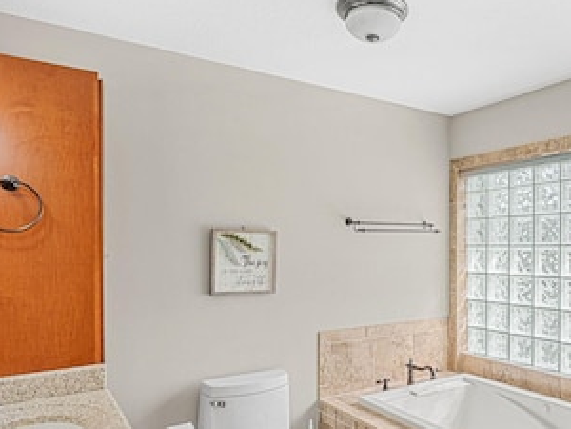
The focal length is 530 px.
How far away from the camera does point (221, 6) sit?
7.89 feet

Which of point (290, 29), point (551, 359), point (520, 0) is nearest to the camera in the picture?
point (520, 0)

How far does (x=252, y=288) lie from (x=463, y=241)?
1676 millimetres

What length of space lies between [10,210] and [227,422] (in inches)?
55.2

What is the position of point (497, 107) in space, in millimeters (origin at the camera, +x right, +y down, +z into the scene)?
(1460, -738, 3432)

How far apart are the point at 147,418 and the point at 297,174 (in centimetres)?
154

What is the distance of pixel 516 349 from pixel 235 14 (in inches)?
104

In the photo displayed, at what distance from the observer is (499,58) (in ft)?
8.80

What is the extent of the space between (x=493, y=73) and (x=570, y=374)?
73.6 inches

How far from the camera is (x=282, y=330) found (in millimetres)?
3167

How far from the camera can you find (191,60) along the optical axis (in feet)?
9.92

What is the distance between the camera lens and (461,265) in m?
3.75

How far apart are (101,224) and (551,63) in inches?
94.4

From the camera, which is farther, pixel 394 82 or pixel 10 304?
pixel 394 82

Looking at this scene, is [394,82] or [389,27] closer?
[389,27]

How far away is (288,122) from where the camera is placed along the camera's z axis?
326 cm

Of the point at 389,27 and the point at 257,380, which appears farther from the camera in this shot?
the point at 257,380

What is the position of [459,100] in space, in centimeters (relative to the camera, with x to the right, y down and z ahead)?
(119, -78, 344)

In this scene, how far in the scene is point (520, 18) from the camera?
221 cm

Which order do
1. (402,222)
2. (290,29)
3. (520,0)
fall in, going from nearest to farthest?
1. (520,0)
2. (290,29)
3. (402,222)

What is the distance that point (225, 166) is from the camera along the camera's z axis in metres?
3.08

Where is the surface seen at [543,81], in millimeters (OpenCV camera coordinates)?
(1558, -814, 2968)

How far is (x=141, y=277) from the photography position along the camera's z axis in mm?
2869
